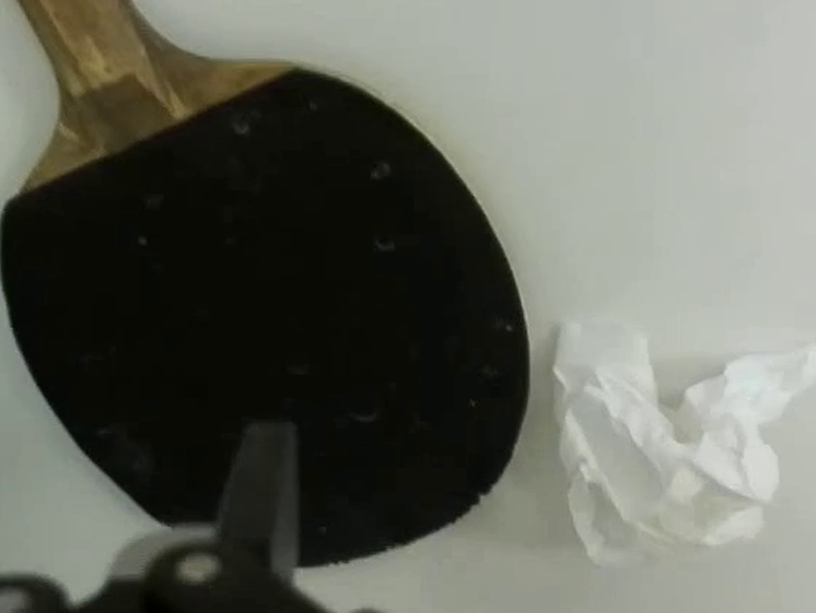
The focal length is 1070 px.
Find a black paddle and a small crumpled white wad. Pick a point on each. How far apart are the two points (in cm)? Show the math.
Black paddle: at (271, 312), depth ~ 30.9 cm
Small crumpled white wad: at (666, 449), depth ~ 27.7 cm
Difference in the image plane ~ 11.1 cm
Depth difference = 30.9 - 27.7 = 3.2 cm
Total distance = sqrt(difference in the image plane**2 + depth difference**2) = sqrt(11.1**2 + 3.2**2) = 11.6 cm
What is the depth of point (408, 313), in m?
0.304
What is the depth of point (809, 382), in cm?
30.7
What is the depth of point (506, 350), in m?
0.306
